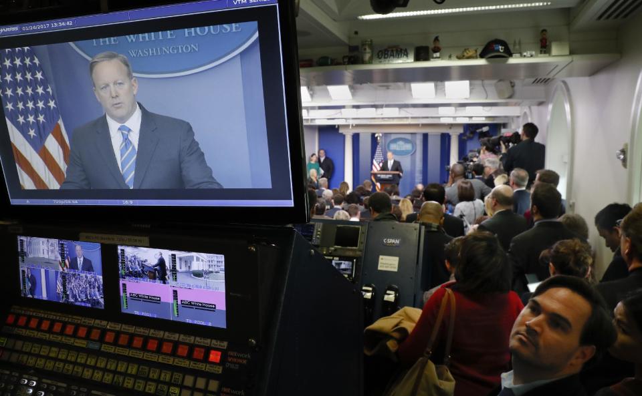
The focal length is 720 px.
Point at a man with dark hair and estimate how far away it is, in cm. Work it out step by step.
Location: (538, 236)
Edge pixels: (517, 292), (554, 187)
Apparent size = sqrt((554 - 517)^2 + (292 - 187)^2) = 111 px
Physical size ≈ 74.4 cm
Distance from the camera = focal length * physical size / apparent size = 720 * 74.4 / 111 = 482.6 cm
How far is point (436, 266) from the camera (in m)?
4.826
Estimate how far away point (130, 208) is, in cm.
218.2
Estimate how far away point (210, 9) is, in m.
2.015
